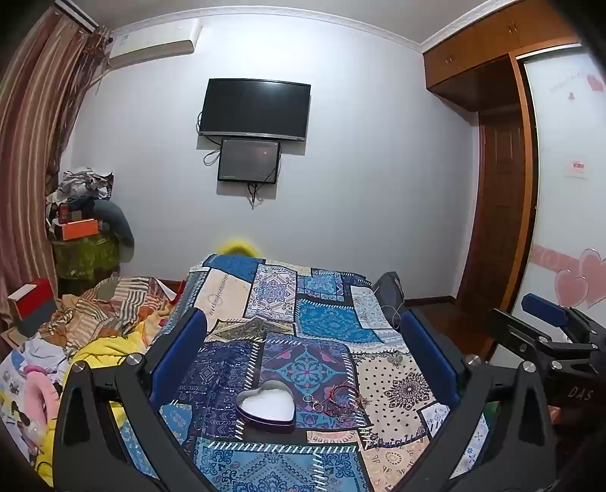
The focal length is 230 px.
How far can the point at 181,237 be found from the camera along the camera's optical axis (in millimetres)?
1513

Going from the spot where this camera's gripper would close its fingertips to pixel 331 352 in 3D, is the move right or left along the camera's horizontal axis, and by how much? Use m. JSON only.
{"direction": "right", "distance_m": 0.062}

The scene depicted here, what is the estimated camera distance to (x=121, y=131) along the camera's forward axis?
1.227 metres

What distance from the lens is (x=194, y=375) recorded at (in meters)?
0.359

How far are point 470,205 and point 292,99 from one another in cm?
189.9

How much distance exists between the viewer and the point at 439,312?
187.9 cm

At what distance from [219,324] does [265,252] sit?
1.031m

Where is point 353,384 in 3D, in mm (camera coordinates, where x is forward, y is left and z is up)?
(394, -99, -280)

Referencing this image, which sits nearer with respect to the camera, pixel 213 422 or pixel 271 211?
pixel 213 422

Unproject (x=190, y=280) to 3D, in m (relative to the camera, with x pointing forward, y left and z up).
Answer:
(0.750, 0.402, -0.129)

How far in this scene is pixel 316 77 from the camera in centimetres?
139.7

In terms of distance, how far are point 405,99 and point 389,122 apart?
0.304 meters

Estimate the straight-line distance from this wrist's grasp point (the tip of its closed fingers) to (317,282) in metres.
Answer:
0.815

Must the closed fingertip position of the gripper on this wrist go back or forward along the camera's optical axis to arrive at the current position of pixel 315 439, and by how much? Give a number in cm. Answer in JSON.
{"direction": "forward", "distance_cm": 13.0}

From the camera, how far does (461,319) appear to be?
171.6cm

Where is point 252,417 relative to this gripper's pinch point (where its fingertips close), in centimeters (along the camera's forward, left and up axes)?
(13.7, 7.6, -22.1)

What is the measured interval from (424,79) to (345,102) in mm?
906

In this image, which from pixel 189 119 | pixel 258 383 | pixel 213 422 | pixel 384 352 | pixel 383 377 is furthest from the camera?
pixel 189 119

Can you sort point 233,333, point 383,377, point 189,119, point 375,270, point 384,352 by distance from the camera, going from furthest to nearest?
point 375,270, point 189,119, point 233,333, point 384,352, point 383,377

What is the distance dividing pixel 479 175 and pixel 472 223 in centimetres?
48.3

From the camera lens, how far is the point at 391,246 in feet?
5.897

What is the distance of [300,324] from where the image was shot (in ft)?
2.243

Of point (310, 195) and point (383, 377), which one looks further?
point (310, 195)

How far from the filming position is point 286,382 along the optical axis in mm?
388

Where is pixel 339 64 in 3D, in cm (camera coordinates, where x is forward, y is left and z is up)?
(138.8, -27.4, 138.4)

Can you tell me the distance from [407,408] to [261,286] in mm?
656
